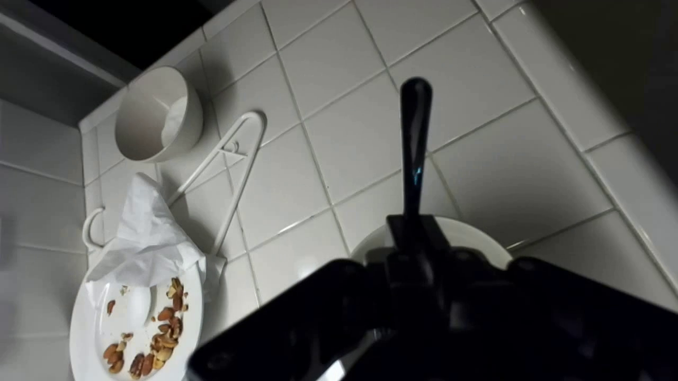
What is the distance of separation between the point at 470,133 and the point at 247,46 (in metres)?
0.322

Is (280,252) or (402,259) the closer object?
(402,259)

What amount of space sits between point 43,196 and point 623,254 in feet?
2.185

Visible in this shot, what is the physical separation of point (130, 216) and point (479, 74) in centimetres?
42.0

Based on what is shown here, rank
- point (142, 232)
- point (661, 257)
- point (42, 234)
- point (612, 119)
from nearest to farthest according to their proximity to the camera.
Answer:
point (661, 257)
point (612, 119)
point (142, 232)
point (42, 234)

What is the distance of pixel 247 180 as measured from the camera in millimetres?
458

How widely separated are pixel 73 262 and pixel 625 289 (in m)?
0.619

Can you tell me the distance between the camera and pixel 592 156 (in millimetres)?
306

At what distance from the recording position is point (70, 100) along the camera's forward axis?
0.649 meters

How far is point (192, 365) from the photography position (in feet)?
0.265

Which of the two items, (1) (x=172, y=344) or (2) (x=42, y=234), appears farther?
(2) (x=42, y=234)

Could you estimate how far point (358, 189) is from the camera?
1.286 feet

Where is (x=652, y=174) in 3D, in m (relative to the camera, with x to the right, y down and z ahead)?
(0.227, -0.014, 0.285)

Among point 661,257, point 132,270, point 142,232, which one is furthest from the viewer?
point 142,232

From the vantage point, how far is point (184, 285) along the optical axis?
42.5cm

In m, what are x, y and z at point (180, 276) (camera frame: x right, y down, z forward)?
(-0.179, 0.092, 0.431)

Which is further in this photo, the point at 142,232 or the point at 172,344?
the point at 142,232

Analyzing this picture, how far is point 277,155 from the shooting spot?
0.448 meters

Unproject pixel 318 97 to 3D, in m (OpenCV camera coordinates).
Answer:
(-0.027, -0.110, 0.444)

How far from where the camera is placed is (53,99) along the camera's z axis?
2.039 feet

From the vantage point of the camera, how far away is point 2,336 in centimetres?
42.9

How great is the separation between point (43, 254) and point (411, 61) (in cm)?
51.6

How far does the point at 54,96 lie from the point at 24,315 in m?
0.357
